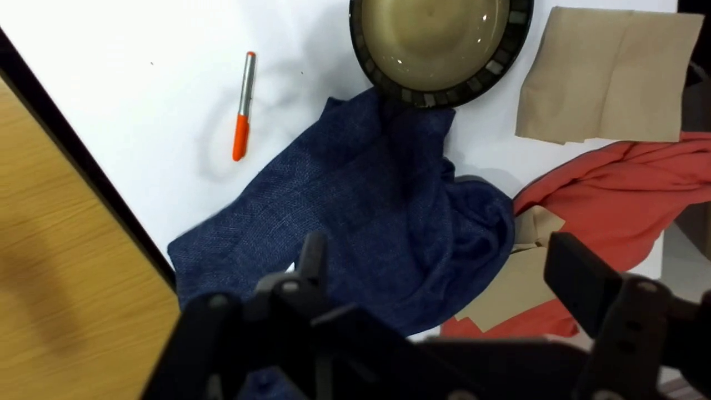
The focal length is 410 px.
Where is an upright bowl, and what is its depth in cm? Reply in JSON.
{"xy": [434, 48], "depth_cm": 49.4}
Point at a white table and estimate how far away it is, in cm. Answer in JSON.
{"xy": [149, 128], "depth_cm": 50.1}
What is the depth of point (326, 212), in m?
0.526
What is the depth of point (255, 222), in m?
0.537
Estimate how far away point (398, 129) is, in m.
0.512
